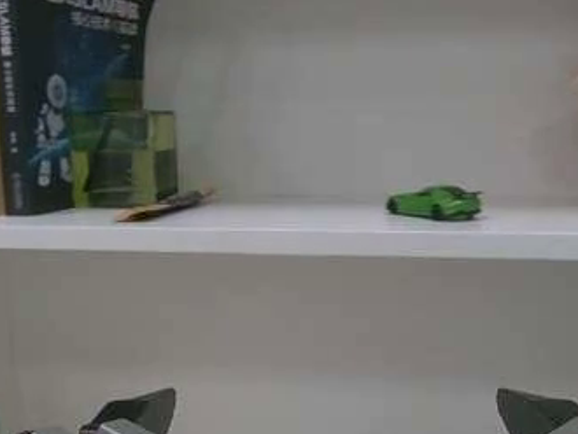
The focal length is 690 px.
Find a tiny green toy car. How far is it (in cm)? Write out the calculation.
Location: (442, 200)
Edge pixels: (387, 203), (480, 203)
Size in pixels = 480 - 387 = 93 px
True size ≈ 7.5 cm
Distance = focal length · true size / size in pixels = 690 · 7.5 / 93 = 55.6 cm
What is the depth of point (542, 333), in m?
0.705
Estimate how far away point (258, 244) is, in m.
0.500
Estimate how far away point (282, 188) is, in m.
0.732
